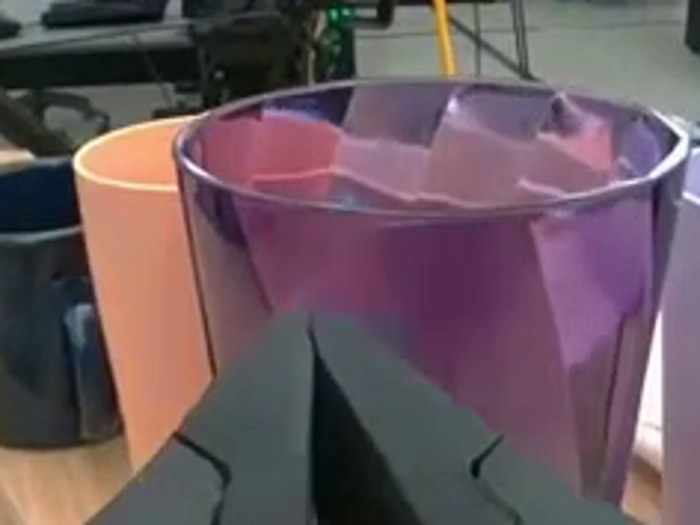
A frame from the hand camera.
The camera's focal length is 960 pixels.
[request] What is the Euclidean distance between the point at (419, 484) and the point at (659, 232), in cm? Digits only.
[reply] 9.0
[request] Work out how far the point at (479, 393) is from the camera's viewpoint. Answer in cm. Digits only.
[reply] 13.8
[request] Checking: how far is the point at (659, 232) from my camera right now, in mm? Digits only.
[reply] 149
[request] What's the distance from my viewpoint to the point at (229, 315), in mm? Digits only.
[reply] 144
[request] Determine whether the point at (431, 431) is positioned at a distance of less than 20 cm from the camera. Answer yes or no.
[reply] yes
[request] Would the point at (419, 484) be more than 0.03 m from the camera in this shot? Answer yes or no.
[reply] yes
